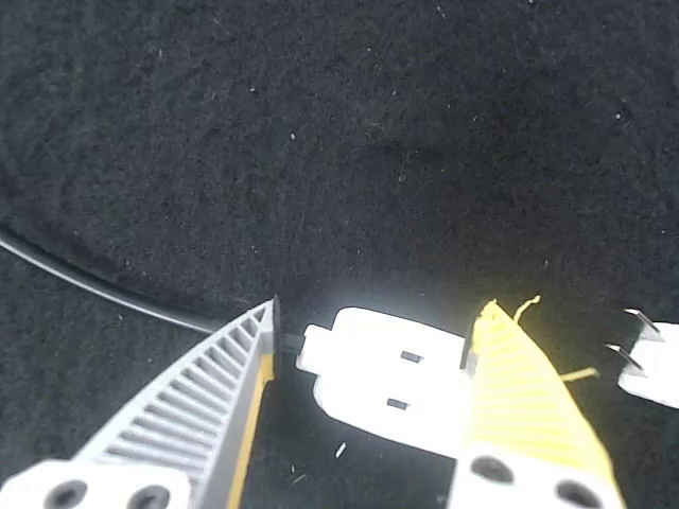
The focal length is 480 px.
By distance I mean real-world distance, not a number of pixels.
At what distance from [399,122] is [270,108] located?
0.039 metres

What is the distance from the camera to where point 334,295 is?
0.141 m

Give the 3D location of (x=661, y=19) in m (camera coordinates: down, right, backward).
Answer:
(-0.073, 0.107, -0.153)

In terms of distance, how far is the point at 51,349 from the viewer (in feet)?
0.439

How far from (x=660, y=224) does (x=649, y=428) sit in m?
0.063

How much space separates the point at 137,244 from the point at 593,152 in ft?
0.459

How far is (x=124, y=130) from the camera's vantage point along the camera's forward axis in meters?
0.137

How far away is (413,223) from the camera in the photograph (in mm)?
144

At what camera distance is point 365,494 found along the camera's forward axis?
0.138 m

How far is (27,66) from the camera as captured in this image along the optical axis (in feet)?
0.445

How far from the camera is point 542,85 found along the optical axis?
0.491 ft

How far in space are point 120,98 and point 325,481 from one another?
123 millimetres

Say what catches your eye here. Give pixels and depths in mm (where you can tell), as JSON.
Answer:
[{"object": "thin black cord", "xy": [96, 281]}, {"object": "black cloth table", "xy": [317, 128], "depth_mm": 142}]

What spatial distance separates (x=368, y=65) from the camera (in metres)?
0.145

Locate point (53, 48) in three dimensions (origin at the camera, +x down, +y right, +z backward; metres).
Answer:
(-0.056, -0.077, -0.136)
